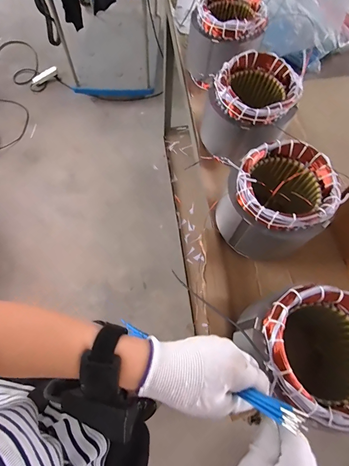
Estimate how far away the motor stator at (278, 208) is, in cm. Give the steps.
Opposite edges: (218, 202), (342, 202)
True size: about 19.8 cm
Size in the image = 342 - 218 = 124 px
Focal length: about 280 px
Depth = focal length * true size / size in the image = 280 * 19.8 / 124 = 44.7 cm
